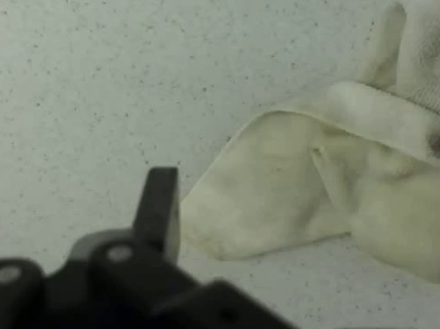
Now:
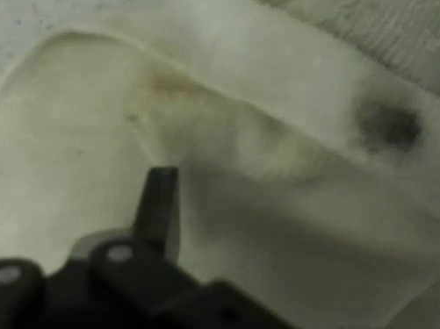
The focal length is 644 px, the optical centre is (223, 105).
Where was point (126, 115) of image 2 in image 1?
[303, 148]
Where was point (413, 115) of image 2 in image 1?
out of view
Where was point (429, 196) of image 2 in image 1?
out of view
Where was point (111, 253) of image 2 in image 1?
on the gripper
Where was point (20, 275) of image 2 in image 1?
on the gripper
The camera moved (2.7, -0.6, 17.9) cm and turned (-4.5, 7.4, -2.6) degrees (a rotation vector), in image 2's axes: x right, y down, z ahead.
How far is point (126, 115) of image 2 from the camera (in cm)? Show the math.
In image 1: (303, 148)
Lens distortion: small
Without the rotation = (303, 148) rotated by (4.5, -7.4, 2.6) degrees = (218, 99)
Shift in x = 218 - 126 = 92 px
Pixels from centre = 218 - 223 = -5 px
Depth = (focal length * move right - pixels from centre * move ahead) / shift = (644 * 2.7 - (-5) * 17.9) / 92 = (1738.8 - (-89.5)) / 92 = 1828.3 / 92 = 19.9 cm
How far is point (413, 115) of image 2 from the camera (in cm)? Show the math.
In image 1: out of view, so can't triangulate
Depth ~ 16.5 cm
